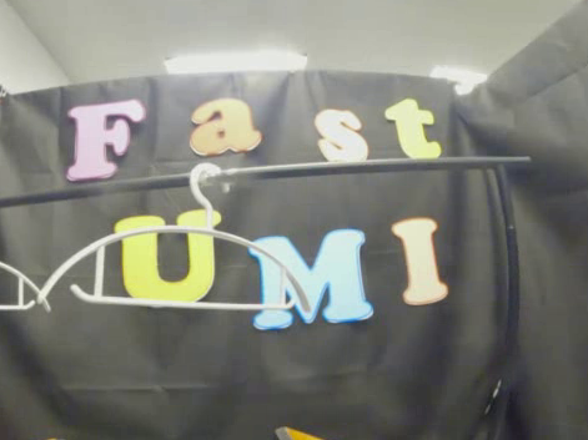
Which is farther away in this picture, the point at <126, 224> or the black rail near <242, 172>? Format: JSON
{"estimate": "point at <126, 224>"}
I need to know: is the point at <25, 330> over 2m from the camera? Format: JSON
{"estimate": false}
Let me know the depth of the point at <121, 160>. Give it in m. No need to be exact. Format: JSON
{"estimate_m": 1.26}
